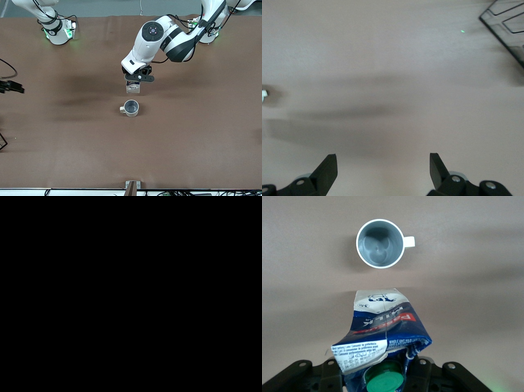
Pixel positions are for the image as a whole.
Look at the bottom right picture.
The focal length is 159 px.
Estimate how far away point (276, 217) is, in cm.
30.9
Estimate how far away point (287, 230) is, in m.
0.32
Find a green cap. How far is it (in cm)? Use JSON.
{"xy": [384, 380], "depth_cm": 11.1}
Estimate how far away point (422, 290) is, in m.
0.39
